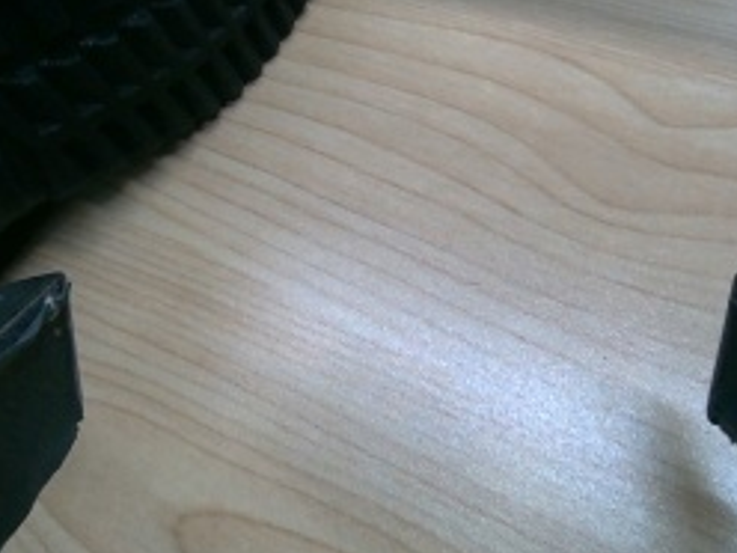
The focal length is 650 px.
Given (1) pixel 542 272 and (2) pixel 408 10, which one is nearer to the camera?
(1) pixel 542 272

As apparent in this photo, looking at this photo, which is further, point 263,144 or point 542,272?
point 263,144

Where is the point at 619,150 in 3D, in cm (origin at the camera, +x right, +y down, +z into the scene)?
(5.4, -2.8, 14.2)

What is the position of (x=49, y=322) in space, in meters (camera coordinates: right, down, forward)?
(-0.039, 0.006, 0.077)

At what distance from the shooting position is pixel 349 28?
0.174m

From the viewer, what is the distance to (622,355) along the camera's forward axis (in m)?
0.121

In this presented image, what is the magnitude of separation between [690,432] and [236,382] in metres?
0.083

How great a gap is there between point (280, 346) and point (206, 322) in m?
0.018

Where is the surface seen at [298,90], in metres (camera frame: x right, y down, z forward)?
(-0.018, -0.048, 0.165)

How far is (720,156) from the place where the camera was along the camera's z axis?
0.453 ft

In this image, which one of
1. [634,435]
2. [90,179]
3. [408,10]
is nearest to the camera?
[634,435]

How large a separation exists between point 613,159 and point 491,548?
8.4 centimetres

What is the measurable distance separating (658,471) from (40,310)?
0.099 metres

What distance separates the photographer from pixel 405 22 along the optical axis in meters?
0.171

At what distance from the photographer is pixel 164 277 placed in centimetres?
14.3

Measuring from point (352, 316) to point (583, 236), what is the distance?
50 mm

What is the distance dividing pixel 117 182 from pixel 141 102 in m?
0.026

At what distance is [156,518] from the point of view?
11.8 centimetres

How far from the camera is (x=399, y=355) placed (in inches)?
5.00

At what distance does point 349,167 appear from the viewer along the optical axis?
5.93 inches

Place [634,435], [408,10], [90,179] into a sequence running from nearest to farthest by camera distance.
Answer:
1. [634,435]
2. [90,179]
3. [408,10]

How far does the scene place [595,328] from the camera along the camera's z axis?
124 millimetres

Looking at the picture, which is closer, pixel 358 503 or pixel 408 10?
pixel 358 503
